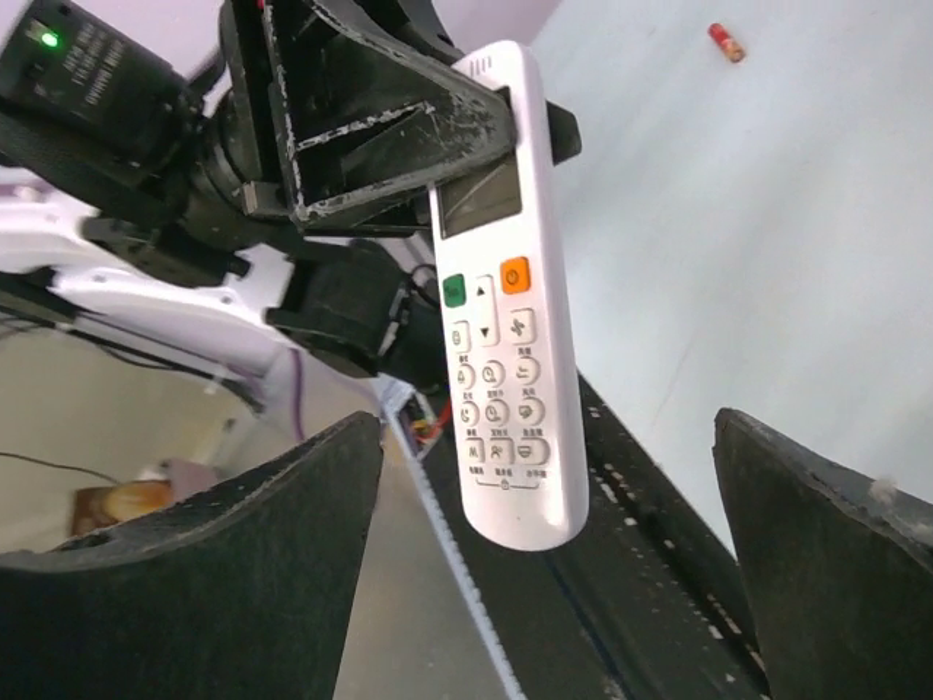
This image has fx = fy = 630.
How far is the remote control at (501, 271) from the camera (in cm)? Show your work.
Physical size ≈ 14.2 cm
Edge pixels: (477, 51), (532, 550)
Apparent size = √((532 − 477)² + (550 − 51)²) = 502 px
Depth = focal length × physical size ÷ apparent size = 630 × 14.2 ÷ 502 = 17.8 cm
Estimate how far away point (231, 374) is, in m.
0.747
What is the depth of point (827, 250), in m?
0.344
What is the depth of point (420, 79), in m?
0.181
